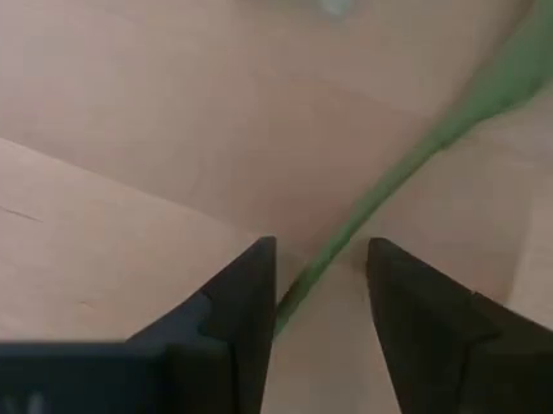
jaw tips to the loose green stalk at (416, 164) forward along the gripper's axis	1.1 centimetres
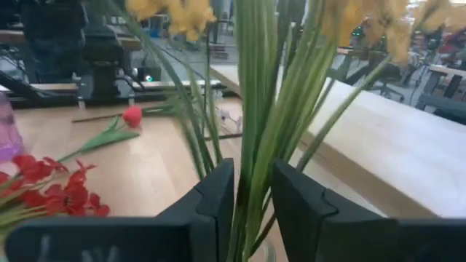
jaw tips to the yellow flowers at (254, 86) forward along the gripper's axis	1.0 centimetres
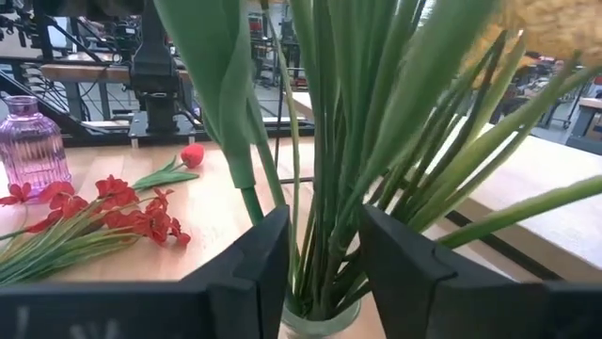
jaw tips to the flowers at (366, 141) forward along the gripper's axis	0.6 centimetres
